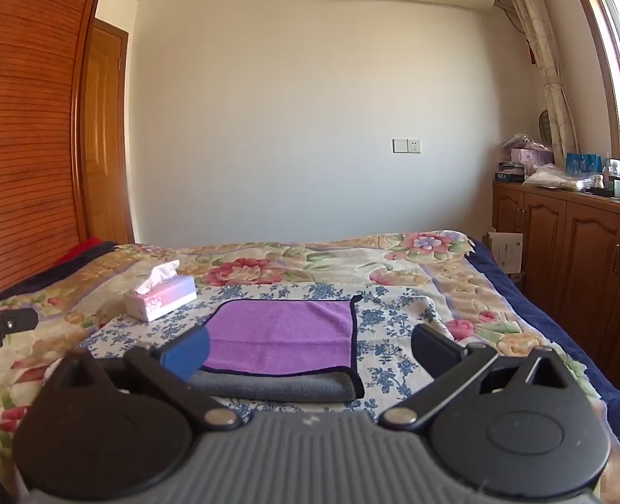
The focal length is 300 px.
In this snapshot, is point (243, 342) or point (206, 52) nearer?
point (243, 342)

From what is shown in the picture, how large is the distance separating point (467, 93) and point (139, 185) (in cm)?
222.5

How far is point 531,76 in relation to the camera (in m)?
1.358

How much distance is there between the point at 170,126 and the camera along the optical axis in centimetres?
173.2

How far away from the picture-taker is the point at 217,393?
0.337 metres

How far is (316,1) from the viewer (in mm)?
1428

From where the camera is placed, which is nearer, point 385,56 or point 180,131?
point 385,56

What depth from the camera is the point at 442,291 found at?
67.0cm

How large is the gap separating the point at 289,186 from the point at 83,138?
116.5cm

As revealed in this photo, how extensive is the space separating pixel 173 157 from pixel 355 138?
3.786 ft

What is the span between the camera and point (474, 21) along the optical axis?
52.39 inches

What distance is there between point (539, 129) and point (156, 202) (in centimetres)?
260.1

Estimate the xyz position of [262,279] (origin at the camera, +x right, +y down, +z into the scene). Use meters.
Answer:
(-0.130, 0.075, 0.830)

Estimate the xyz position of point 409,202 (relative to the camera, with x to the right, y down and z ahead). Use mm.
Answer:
(579, -288, 1713)

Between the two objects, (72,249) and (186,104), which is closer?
(72,249)

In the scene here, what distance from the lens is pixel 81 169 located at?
0.902m

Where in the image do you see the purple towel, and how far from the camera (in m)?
(283, 335), 0.482 m

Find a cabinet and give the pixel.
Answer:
(578, 253)

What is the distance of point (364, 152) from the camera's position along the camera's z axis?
1669 mm
